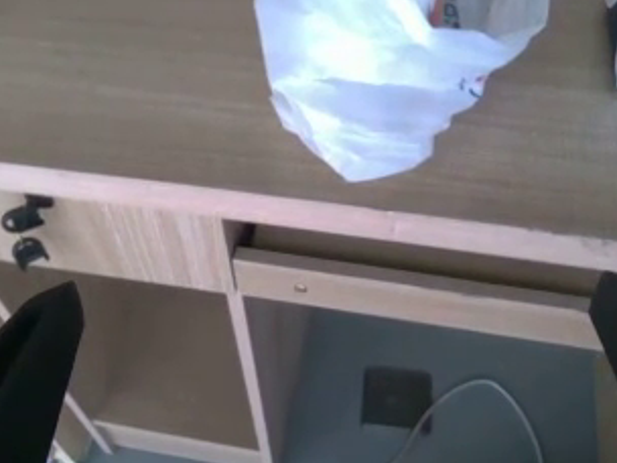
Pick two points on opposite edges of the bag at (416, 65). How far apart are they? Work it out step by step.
True size ≈ 14.2 cm
Endpoints: (266, 65), (502, 65)
Size in the image = 502 − 266 = 236 px
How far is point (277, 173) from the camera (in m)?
0.442
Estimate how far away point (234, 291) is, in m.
0.568
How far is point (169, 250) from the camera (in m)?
0.535
